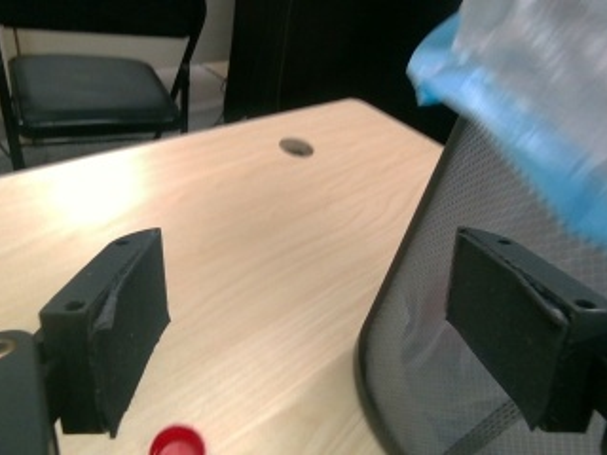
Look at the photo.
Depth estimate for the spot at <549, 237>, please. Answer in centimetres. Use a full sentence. The distance from the camera to the spot at <549, 237> is 17 cm.
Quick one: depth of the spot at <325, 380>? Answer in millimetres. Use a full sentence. The spot at <325, 380> appears at a camera distance of 310 mm.
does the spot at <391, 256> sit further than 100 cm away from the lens no
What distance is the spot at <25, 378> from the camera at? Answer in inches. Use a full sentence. The camera sees the spot at <25, 378> at a depth of 2 in.
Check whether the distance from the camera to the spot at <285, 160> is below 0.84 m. yes
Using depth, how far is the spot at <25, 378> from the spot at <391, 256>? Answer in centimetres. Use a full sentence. Measured in 3D, the distance from the spot at <25, 378> to the spot at <391, 256> is 41 cm.
